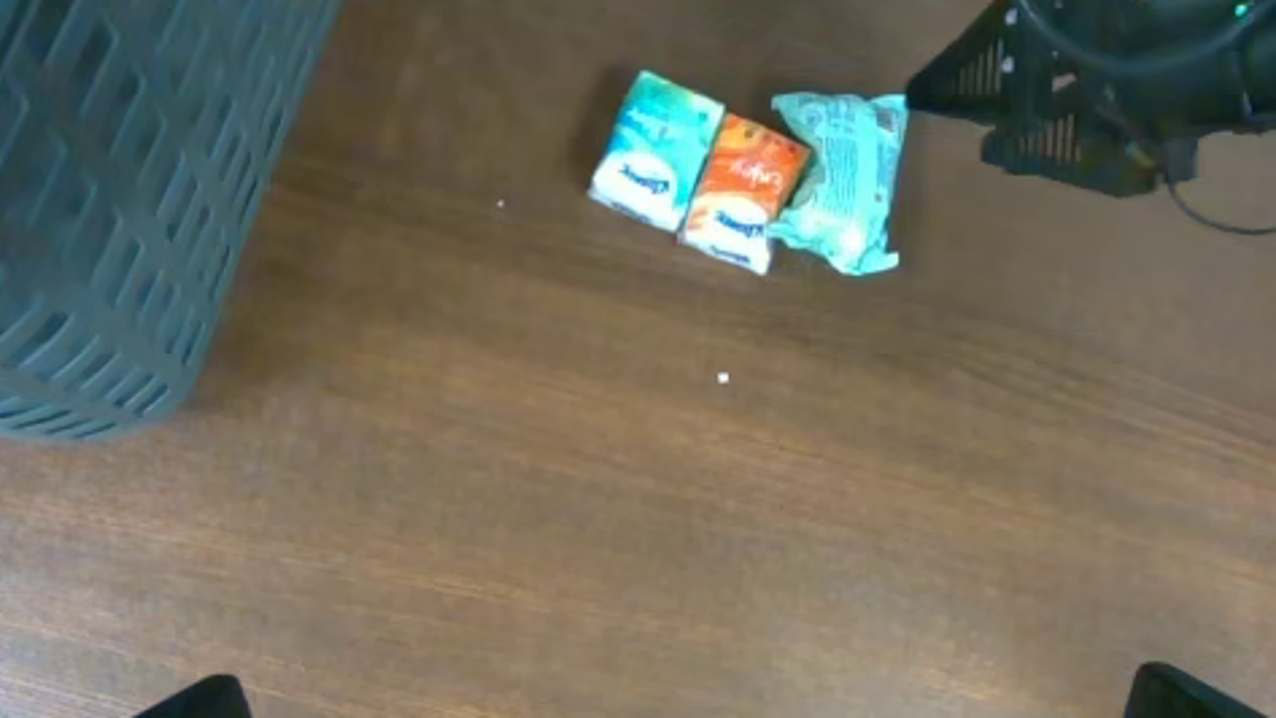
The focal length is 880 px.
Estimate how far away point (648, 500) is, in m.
0.450
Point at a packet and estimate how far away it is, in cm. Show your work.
Position in the image: (756, 163)
Endpoints: (722, 257), (769, 130)
Size in pixels = √((769 − 722)² + (257 − 130)²) = 135 px
Physical size ≈ 7.5 cm
Distance from the camera = focal length × physical size ÷ size in pixels = 880 × 7.5 ÷ 135 = 48.9 cm
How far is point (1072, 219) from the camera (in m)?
0.544
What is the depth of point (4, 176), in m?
0.226
